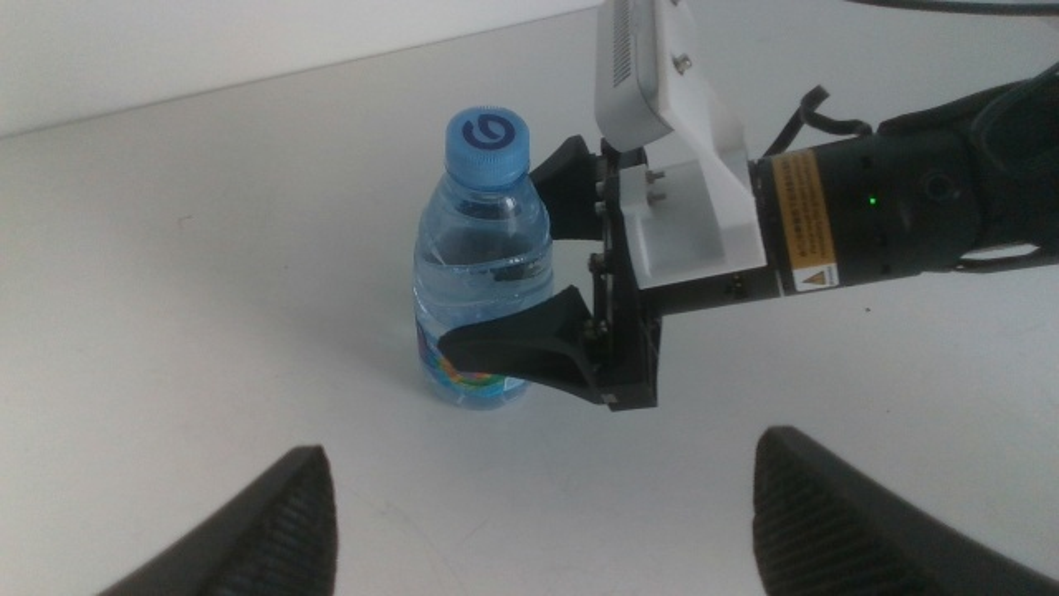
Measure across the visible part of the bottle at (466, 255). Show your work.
Physical size ≈ 5.8 cm
Opposite edges: (414, 255), (551, 255)
Apparent size = 551 - 414 = 137 px
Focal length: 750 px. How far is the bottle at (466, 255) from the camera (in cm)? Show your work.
Distance from the camera = focal length · physical size / apparent size = 750 · 5.8 / 137 = 31.8 cm
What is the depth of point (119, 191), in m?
0.46
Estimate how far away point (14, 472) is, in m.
0.35
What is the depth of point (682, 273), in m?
0.26
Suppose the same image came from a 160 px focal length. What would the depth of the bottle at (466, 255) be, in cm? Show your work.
Distance from the camera = focal length · physical size / apparent size = 160 · 5.8 / 137 = 6.8 cm
